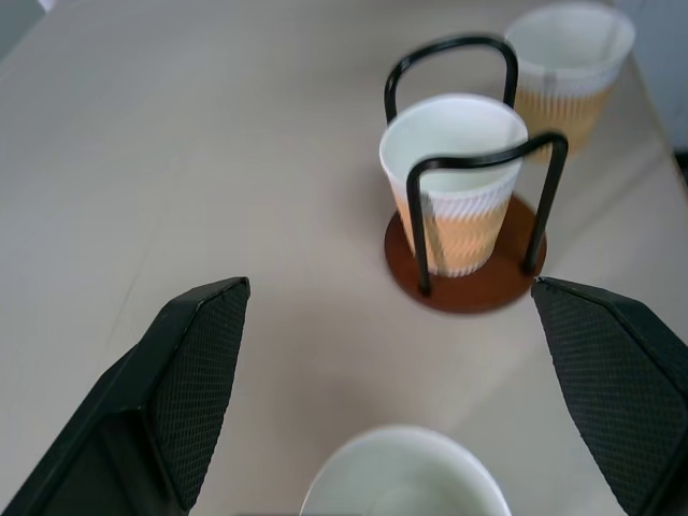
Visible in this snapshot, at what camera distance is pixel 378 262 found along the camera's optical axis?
0.965 feet

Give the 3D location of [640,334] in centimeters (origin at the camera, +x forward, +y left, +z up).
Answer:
(6.8, -4.8, -1.2)

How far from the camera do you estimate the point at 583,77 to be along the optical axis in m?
0.243

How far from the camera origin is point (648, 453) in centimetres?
6.4

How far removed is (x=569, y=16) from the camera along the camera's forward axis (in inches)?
10.61

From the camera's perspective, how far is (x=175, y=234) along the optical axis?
35.0 centimetres

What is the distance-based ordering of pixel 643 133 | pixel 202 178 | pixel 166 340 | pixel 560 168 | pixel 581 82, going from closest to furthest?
pixel 166 340
pixel 560 168
pixel 581 82
pixel 643 133
pixel 202 178

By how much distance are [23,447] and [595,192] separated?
0.422 m

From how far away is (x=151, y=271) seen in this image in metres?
0.334

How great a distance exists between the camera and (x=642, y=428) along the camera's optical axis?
6.6 centimetres

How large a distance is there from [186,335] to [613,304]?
0.246 feet

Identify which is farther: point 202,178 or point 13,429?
point 202,178

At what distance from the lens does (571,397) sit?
0.282ft

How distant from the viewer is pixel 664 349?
0.065m

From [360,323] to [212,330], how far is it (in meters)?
0.198

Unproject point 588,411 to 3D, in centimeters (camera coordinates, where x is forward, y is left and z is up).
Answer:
(8.0, -4.6, -2.9)

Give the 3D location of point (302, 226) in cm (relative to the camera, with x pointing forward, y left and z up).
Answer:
(32.4, 3.2, 2.6)

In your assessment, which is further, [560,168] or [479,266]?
[479,266]

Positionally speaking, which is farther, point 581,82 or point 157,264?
point 157,264

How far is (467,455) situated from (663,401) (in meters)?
0.103

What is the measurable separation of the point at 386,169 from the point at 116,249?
259 millimetres

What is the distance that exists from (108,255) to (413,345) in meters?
0.265

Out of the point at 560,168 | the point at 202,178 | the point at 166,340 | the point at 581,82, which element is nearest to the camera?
the point at 166,340
